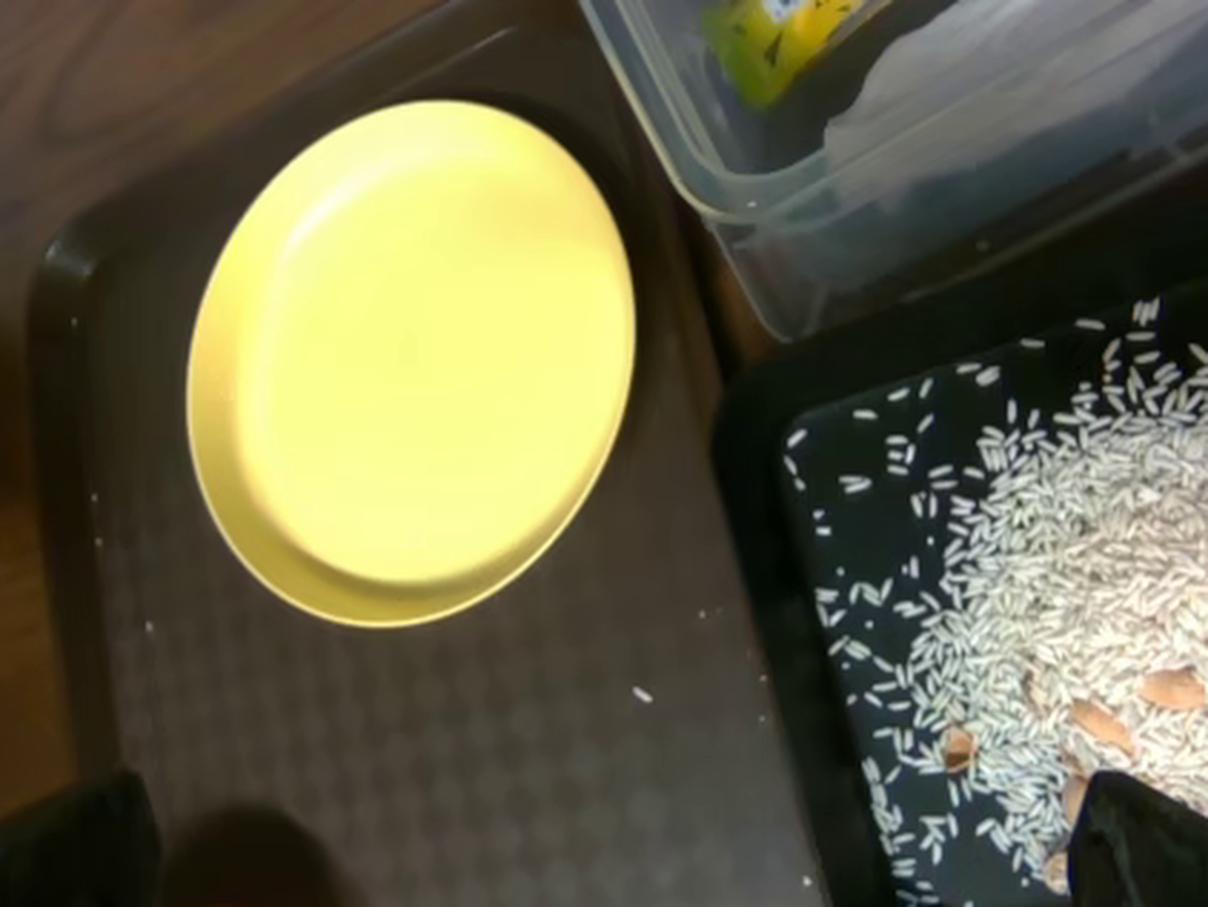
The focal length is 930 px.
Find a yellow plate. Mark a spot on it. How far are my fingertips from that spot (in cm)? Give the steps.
Where the fingertips would meet: pixel (599, 852), depth ≈ 9.5 cm
Yellow plate: pixel (416, 339), depth ≈ 33.6 cm
Forward = object depth - fingertip depth = 33.6 - 9.5 = 24.1 cm
Right of the fingertips ≈ -6.7 cm
Down from the fingertips ≈ -9.7 cm
Straight-line distance = √(forward² + right² + down²) = √(24.1² + (-6.7)² + (-9.7)²) = 26.8 cm
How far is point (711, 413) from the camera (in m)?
0.291
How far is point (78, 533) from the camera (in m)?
0.399
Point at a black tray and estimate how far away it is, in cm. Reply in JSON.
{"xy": [1057, 287], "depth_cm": 25.5}
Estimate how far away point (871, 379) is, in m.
0.274
